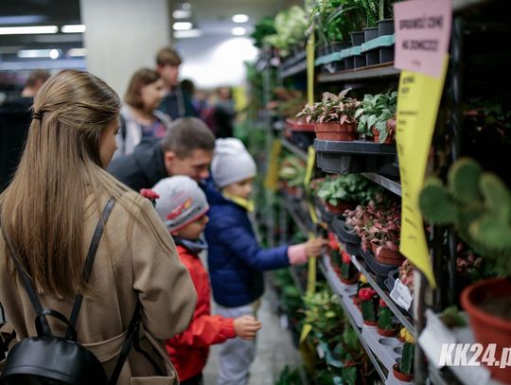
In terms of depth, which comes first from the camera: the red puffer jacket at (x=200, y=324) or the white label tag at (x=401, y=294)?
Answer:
the white label tag
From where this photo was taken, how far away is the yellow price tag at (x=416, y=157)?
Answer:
approx. 1.56 m
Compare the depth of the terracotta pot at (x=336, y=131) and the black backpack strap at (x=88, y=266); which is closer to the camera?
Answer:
the black backpack strap
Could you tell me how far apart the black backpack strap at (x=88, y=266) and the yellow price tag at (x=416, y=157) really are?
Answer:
approx. 0.83 m
